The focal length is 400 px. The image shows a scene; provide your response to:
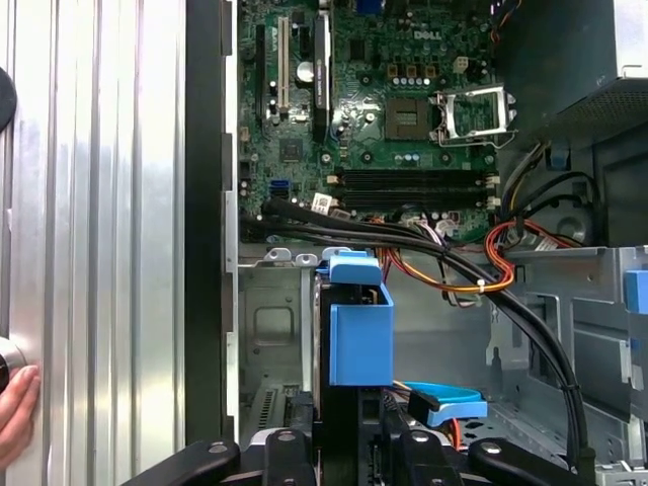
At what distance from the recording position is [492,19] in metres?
0.388

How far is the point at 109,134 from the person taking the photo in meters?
0.382

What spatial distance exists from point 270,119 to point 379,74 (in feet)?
0.372

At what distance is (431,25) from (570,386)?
337 mm

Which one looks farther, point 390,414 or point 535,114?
point 535,114

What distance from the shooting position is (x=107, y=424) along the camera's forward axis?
37.0cm

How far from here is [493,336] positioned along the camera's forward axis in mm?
334

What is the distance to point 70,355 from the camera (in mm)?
371

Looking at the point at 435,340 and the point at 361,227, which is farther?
the point at 435,340

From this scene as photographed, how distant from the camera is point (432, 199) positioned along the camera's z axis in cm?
37.4

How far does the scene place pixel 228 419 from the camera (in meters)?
0.212

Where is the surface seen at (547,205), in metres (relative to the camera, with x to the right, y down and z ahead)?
(0.221, -0.042, 0.394)

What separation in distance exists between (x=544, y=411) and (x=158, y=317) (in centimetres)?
34.3

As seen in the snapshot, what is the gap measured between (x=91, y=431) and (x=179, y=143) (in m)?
0.285

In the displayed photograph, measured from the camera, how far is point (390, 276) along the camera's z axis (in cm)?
39.3

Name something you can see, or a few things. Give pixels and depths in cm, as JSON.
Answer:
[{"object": "motherboard", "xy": [404, 91], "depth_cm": 38.2}]

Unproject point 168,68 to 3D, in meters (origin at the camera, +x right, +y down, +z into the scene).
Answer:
(-0.152, -0.175, 0.389)
